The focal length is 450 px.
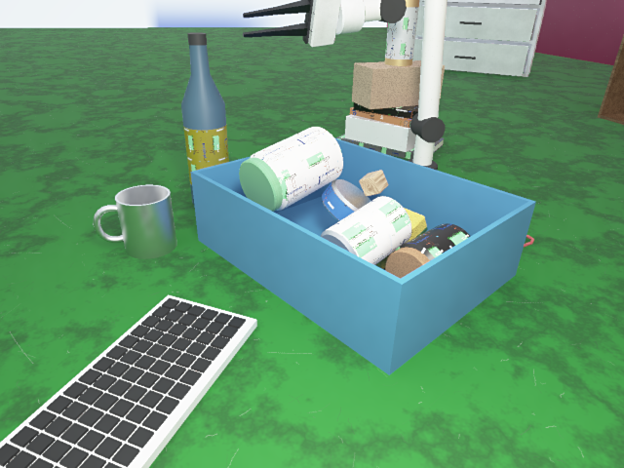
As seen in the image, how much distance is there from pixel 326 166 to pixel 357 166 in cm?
19.6

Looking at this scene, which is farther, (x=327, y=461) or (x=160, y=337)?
(x=160, y=337)

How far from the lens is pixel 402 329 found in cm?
47.4

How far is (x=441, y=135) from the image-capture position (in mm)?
955

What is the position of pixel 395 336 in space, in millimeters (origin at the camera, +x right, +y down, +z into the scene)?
(86, 107, 470)

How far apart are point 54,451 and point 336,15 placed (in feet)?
2.578

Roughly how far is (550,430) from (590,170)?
86.1 cm

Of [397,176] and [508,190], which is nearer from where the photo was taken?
[397,176]

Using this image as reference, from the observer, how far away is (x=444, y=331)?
55.9 cm

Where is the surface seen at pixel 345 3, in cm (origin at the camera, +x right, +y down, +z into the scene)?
(6.1, -41.9, 82.4)

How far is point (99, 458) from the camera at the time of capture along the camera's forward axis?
0.382 m

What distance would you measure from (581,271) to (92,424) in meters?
0.680

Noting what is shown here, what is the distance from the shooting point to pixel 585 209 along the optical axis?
0.891 m

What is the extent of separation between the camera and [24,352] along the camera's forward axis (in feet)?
1.686

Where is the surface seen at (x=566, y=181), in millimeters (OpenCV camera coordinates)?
(574, -117, 1019)

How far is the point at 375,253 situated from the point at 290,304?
13.2 centimetres

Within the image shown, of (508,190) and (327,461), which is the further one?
(508,190)

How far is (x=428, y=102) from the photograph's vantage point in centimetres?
92.7

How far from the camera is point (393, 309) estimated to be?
45.7 cm

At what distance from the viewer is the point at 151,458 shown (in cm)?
39.3

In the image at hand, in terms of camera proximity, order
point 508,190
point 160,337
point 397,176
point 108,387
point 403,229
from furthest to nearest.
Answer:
1. point 508,190
2. point 397,176
3. point 403,229
4. point 160,337
5. point 108,387

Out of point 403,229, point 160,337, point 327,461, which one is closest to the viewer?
point 327,461

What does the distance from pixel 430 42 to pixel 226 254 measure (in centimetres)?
56.7
